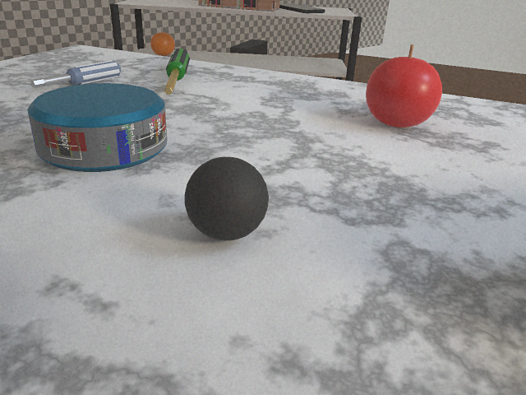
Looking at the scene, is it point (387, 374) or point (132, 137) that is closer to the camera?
point (387, 374)

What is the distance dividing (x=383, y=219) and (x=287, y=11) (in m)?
1.009

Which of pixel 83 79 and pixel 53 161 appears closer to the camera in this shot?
pixel 53 161

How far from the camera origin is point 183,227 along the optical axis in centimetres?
22.6

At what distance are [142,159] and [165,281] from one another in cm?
11.8

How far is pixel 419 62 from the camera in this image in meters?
0.349

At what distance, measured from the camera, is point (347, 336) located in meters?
0.166

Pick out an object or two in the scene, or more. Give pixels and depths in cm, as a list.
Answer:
- can (98, 126): 26.0 cm

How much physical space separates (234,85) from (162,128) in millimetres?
194

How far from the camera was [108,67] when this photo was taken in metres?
0.462

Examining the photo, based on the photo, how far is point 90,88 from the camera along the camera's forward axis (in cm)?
31.3

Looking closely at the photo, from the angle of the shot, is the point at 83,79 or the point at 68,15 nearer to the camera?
the point at 83,79

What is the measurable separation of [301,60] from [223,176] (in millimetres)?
1154

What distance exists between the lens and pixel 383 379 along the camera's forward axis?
0.150m

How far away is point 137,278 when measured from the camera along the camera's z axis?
0.623 ft

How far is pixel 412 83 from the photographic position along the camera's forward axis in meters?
0.341

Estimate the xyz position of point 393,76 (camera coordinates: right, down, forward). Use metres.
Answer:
(0.100, -0.093, 0.345)

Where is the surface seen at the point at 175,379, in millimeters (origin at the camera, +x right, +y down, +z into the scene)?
(-29, 59, 146)
